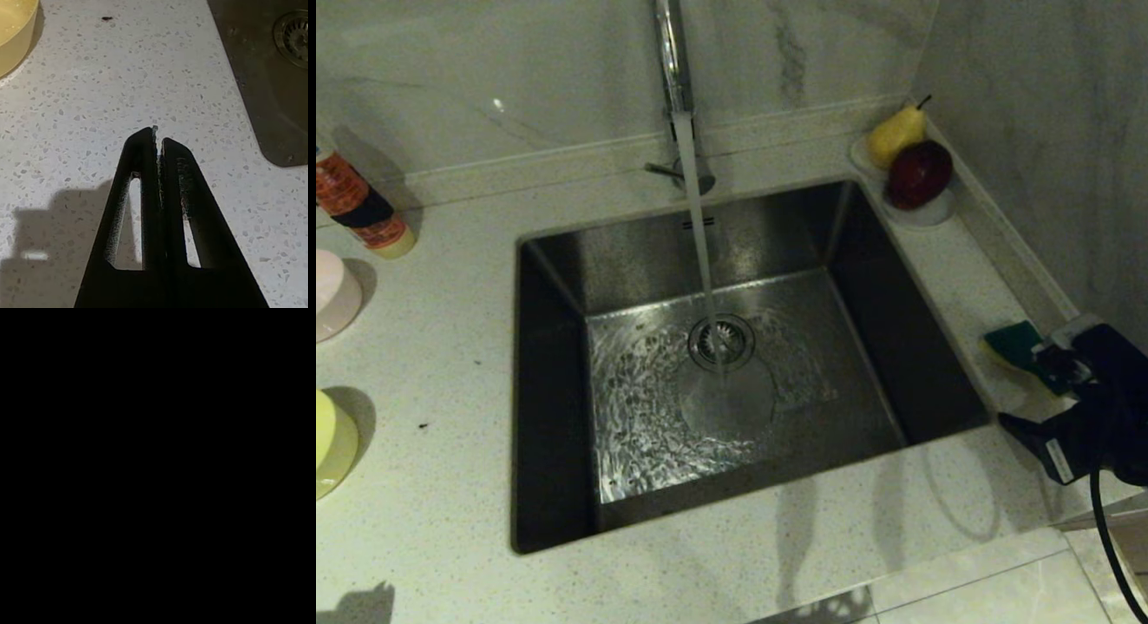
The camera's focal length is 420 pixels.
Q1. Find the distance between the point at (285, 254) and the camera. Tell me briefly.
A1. Relative to the camera, the point at (285, 254) sits at a depth of 28.6 cm.

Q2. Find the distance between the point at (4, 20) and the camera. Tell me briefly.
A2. Relative to the camera, the point at (4, 20) sits at a depth of 33.7 cm.

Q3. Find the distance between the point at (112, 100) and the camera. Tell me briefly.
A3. Relative to the camera, the point at (112, 100) sits at a depth of 32.0 cm.

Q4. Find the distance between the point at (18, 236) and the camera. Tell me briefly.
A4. Relative to the camera, the point at (18, 236) sits at a depth of 26.6 cm.

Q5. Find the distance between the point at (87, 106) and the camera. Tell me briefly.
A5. Relative to the camera, the point at (87, 106) sits at a depth of 31.5 cm.

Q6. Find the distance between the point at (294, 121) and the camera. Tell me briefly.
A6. Relative to the camera, the point at (294, 121) sits at a depth of 59.5 cm.

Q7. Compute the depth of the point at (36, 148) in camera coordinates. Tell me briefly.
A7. In this image, the depth of the point at (36, 148) is roughly 29.5 cm.

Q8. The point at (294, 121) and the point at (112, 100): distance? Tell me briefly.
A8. The 3D distance between the point at (294, 121) and the point at (112, 100) comes to 35.3 cm.

